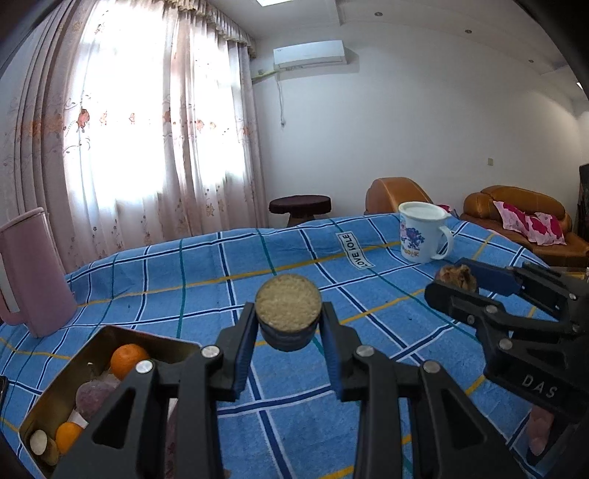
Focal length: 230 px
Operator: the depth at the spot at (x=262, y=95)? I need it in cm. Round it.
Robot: 217
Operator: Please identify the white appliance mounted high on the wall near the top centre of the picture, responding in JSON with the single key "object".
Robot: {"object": "air conditioner"}
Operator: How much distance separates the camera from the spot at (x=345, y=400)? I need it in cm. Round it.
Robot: 7
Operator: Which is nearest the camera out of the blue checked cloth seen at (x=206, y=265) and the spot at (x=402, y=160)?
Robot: blue checked cloth seen at (x=206, y=265)
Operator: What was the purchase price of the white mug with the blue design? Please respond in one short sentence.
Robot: The mug's purchase price cannot be determined from the photo.
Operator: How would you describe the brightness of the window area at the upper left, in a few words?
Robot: Very bright and partly overexposed.
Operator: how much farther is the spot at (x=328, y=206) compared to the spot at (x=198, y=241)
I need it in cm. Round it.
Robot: 168
